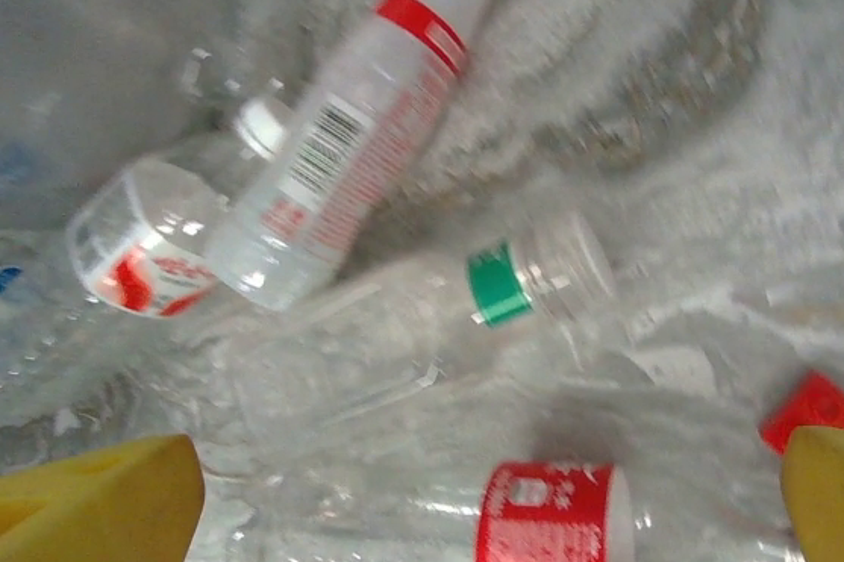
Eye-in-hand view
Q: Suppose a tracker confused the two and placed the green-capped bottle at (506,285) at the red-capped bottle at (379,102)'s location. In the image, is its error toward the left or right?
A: left
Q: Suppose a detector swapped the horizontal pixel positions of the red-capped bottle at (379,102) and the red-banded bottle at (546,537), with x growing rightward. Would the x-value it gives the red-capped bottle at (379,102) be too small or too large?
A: too large
